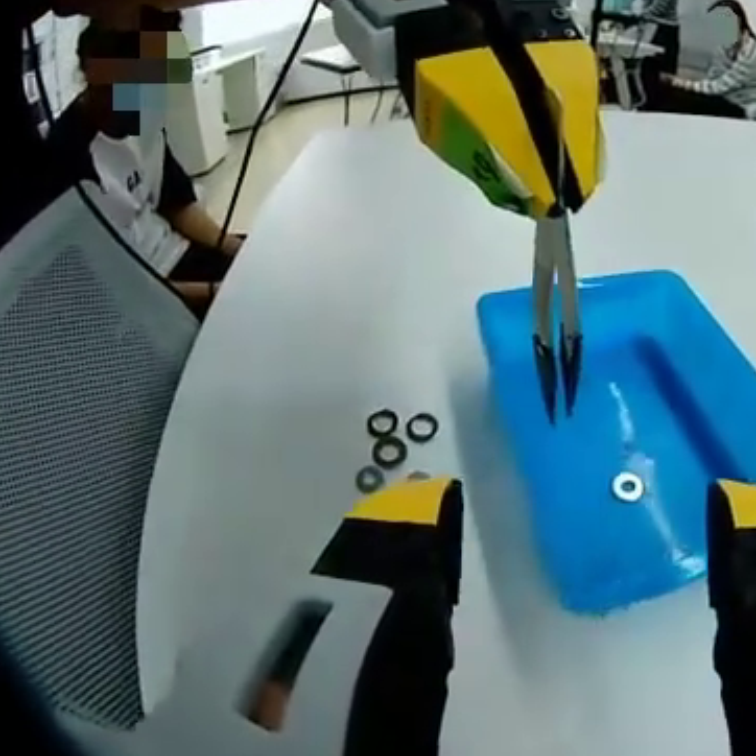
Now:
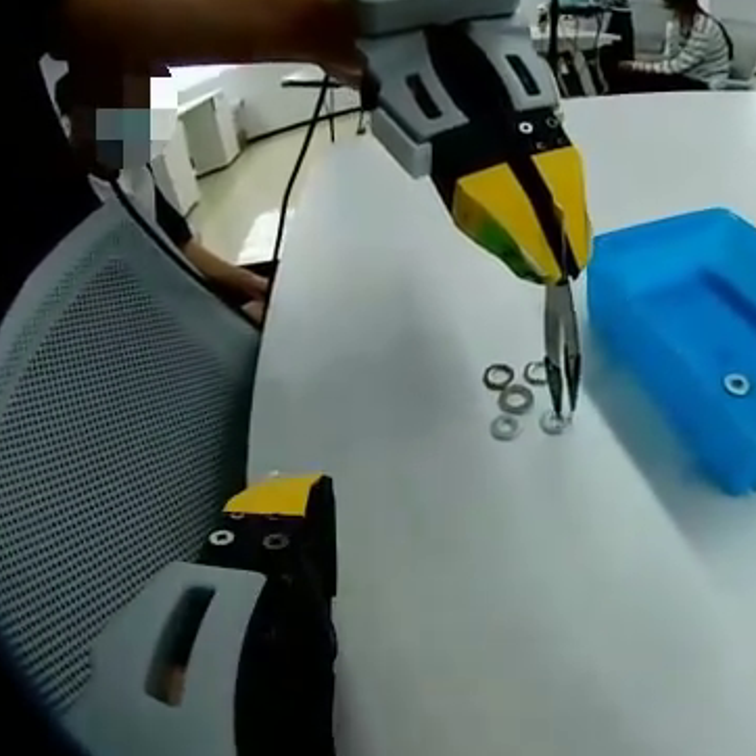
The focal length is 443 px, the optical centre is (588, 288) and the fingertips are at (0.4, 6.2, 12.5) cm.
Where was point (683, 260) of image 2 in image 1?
[621, 324]
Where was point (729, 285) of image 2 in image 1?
[666, 360]
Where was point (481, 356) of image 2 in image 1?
[379, 396]
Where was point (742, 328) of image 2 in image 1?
[663, 417]
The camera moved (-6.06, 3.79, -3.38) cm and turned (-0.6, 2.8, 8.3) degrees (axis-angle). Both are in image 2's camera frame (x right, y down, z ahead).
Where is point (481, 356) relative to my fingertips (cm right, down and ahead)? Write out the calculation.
Same point in image 1: (379, 396)
Lens distortion: too large to triangulate
Depth ≈ 26.0 cm
Right of the camera ≈ -6.5 cm
Down from the camera ≈ 4.1 cm
From the fingertips = (right, down, depth) - fingertips = (-6.5, 4.1, 26.0) - (0.4, 6.2, 12.5) = (-6.9, -2.1, 13.5) cm
Between the fingers? no
